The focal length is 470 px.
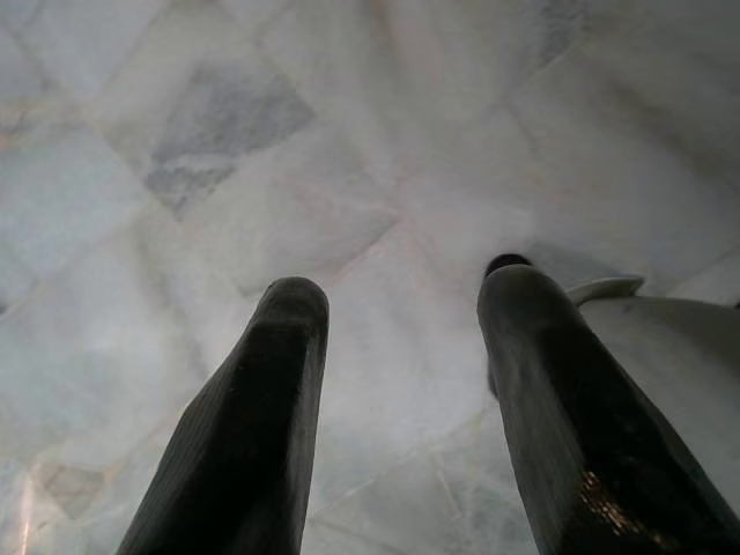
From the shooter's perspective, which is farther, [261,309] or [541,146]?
[541,146]

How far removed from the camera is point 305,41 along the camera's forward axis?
2.090 ft

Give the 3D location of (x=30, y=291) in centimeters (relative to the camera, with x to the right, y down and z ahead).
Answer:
(-53.5, 2.2, 73.1)

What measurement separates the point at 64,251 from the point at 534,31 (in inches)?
29.19

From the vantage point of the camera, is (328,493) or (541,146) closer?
(541,146)

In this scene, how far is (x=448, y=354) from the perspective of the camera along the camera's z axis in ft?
2.117

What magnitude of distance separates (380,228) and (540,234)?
0.690ft

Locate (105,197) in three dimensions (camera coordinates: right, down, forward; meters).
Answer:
(-0.398, -0.120, 0.697)

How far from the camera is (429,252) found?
2.090ft

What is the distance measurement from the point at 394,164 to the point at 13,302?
633 millimetres

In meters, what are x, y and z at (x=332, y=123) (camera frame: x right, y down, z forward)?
(-0.056, -0.210, 0.641)

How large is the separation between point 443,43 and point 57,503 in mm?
917

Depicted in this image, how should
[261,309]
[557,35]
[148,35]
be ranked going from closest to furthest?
1. [261,309]
2. [557,35]
3. [148,35]

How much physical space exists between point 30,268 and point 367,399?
558 mm

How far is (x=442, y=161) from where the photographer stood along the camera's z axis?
2.051 ft

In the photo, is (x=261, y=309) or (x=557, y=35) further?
(x=557, y=35)

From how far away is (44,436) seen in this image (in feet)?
2.471

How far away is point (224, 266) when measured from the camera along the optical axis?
0.680 m

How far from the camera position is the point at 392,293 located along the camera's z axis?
0.649 m

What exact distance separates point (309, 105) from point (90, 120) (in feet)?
1.089

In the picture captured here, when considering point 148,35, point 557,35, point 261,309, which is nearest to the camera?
point 261,309

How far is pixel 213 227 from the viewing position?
677mm

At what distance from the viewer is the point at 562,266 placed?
615 mm
